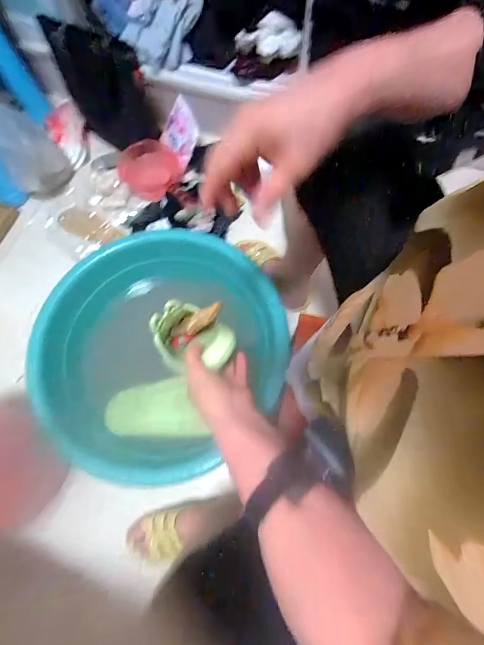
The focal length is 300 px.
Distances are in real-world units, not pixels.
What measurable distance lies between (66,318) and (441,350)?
612 mm

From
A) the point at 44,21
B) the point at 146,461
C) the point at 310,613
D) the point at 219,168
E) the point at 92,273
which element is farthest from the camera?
the point at 44,21

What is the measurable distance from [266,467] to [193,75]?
94.2cm

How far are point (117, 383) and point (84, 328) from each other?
16.3 centimetres

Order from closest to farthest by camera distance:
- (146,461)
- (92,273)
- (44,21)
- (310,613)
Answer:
(310,613)
(146,461)
(92,273)
(44,21)

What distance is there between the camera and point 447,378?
0.601ft

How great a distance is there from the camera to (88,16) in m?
0.81

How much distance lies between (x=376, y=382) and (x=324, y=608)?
5.90 inches

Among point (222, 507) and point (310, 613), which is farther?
point (222, 507)

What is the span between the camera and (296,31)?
0.68 meters

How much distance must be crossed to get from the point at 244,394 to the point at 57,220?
2.440 ft

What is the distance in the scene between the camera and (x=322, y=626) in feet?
0.60

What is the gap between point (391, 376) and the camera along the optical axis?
0.741ft

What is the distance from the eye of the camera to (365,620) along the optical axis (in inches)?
7.07

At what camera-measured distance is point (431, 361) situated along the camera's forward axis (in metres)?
0.20

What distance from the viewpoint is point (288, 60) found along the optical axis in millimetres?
735

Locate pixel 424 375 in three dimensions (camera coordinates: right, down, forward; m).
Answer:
(0.120, 0.035, 0.199)

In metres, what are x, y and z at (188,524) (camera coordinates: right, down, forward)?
(-0.098, 0.372, 0.558)

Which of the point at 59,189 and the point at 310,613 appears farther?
the point at 59,189

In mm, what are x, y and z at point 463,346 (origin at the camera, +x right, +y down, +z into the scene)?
(133, 14, 182)

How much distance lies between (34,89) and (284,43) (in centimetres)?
73.9

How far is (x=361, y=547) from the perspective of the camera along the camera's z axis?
0.21 m
